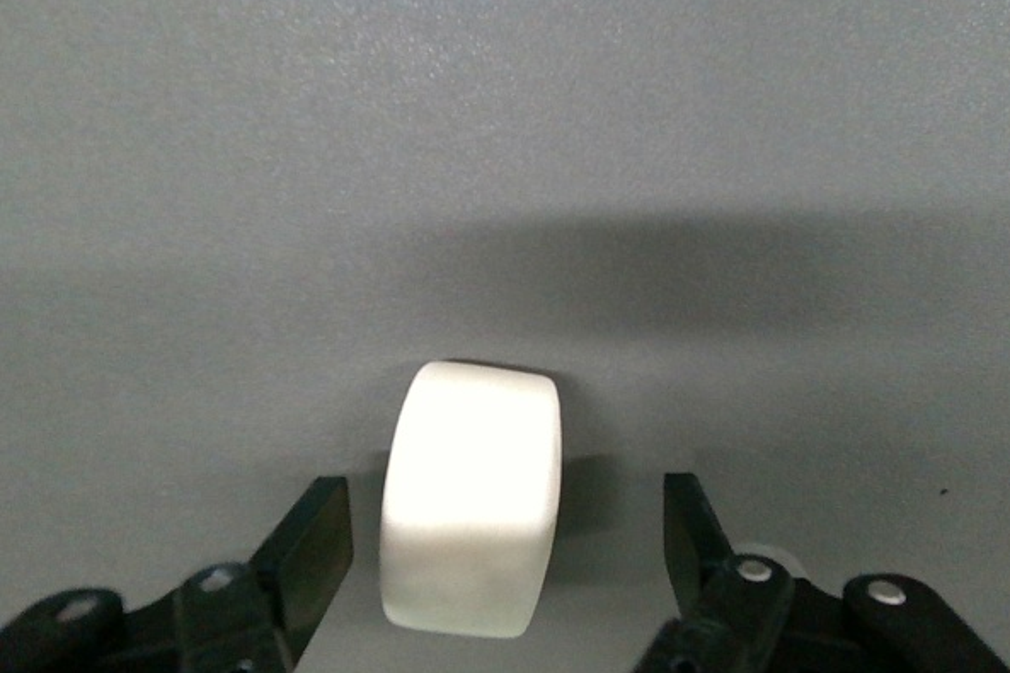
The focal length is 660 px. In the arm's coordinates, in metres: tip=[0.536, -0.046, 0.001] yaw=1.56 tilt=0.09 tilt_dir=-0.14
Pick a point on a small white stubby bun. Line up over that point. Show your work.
Small white stubby bun: at (474, 496)
Where the gripper would land: (508, 527)
Gap right in the picture ≈ -0.004 m
Gap up in the picture ≈ 0.023 m
Picture right, in the arm's axes = (cos(yaw), sin(yaw)) = (cos(1.56), sin(1.56)) = (0.011, 1.000)
Picture up, in the arm's axes = (-sin(yaw), cos(yaw)) = (-1.000, 0.011)
Move = gap right * picture right + gap up * picture up = -0.004 * (0.011, 1.000) + 0.023 * (-1.000, 0.011) = (-0.023, -0.004) m
New position = tip + move = (0.536, -0.046) + (-0.023, -0.004) = (0.513, -0.050) m
Length of the move = sqrt((-0.023)^2 + (-0.004)^2) = 0.023 m
Lined up before moving (within 0.02 m)? 0.023 >= 0.02, so no
